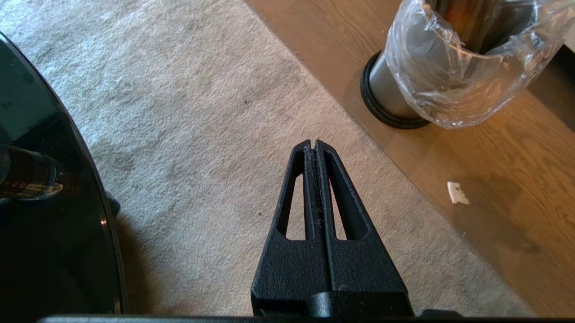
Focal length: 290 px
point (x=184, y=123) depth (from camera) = 29 in
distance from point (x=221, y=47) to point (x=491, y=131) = 29 in
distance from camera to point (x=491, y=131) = 30 in
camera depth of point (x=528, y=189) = 29 in
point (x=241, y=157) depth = 29 in
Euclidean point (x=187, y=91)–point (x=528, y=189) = 35 in
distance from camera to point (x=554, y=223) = 28 in
